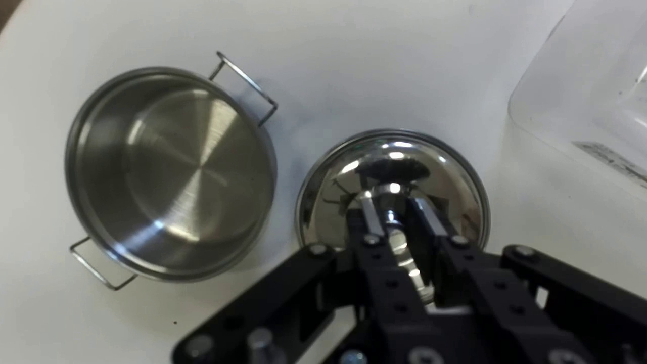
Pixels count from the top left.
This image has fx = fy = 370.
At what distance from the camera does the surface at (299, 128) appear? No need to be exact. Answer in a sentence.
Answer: That's 20 cm.
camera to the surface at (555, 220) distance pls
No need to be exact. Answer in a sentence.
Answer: Its depth is about 19 cm.
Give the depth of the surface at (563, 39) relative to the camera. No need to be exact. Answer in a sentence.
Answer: That's 17 cm.
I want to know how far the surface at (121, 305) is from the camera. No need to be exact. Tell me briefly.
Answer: Around 23 cm.
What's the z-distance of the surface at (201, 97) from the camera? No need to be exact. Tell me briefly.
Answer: Depth: 19 cm.
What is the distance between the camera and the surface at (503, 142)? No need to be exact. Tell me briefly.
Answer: Estimated at 18 cm.
